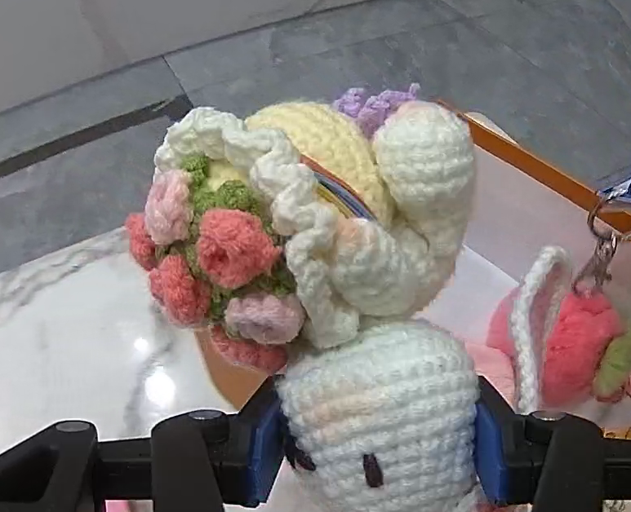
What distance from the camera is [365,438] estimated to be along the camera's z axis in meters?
0.119

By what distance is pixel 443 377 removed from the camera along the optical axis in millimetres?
123

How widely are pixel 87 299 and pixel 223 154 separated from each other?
34.9cm

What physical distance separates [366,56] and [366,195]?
4.415 feet

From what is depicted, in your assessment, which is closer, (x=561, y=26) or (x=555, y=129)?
(x=555, y=129)

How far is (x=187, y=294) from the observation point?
0.402ft

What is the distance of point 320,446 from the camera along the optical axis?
12.3 centimetres

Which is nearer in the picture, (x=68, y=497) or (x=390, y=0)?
(x=68, y=497)

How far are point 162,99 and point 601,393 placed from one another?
1.174 meters

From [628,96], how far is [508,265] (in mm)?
1126

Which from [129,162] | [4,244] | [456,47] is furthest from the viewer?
[456,47]

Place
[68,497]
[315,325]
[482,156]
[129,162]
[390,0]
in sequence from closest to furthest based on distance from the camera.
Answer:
[68,497] < [315,325] < [482,156] < [129,162] < [390,0]

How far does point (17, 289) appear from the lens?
0.441 metres

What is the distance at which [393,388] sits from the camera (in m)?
0.120

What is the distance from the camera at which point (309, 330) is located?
0.126 meters

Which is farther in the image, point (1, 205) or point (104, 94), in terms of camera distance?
point (104, 94)

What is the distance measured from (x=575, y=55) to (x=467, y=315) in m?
1.281

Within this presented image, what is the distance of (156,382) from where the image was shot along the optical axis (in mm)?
388

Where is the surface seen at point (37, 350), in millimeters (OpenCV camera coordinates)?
(-201, 68, 404)

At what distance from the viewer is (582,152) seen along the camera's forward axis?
115.0 centimetres

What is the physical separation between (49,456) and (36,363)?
348mm

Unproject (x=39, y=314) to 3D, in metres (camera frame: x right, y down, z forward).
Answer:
(-0.209, 0.044, 0.426)

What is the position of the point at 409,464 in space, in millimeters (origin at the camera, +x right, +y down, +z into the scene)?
(19, 43, 119)
